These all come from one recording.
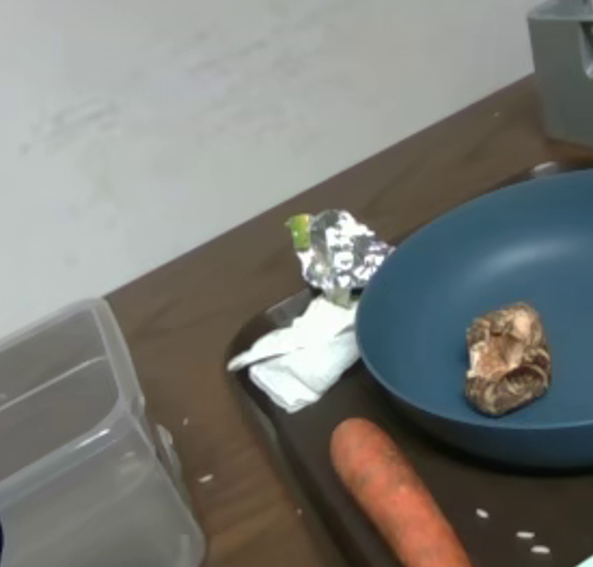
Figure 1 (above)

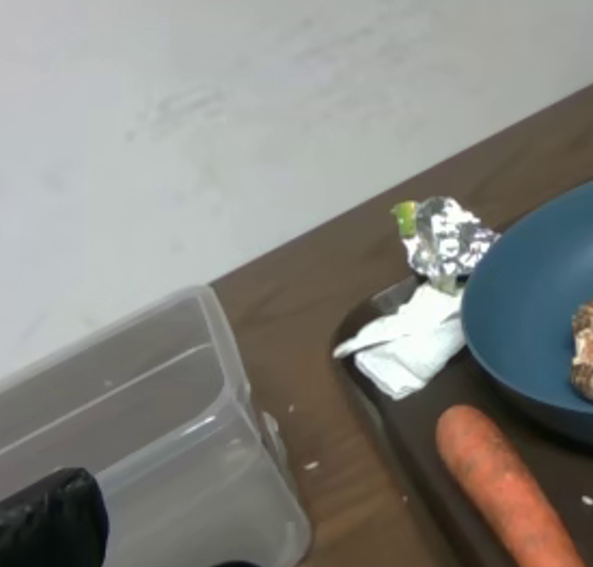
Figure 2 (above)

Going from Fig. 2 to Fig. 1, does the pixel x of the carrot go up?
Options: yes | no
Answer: no
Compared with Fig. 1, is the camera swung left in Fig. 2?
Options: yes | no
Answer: yes
